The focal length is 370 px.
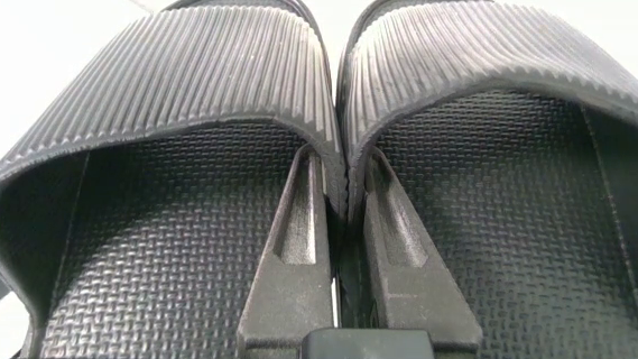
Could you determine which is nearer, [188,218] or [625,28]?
[188,218]

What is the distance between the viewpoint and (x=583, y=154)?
4.92 inches

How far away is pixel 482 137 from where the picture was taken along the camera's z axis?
12.7 cm

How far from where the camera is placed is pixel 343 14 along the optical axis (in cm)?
36.4

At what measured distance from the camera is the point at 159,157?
0.122 meters

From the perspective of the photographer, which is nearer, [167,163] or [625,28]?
[167,163]

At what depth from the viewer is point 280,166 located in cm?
12.0

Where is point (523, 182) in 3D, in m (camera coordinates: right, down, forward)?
(0.068, 0.001, 0.123)

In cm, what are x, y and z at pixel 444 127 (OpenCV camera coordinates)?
(4.2, -1.8, 12.3)

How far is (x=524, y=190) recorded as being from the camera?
0.122 m

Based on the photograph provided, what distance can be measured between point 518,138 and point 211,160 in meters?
0.106

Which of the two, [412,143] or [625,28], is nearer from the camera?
[412,143]

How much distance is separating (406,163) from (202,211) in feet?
0.222

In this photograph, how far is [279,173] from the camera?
12.0 centimetres

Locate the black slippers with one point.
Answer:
[225,94]

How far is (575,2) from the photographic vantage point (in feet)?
1.164

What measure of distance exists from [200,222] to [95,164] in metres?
0.041
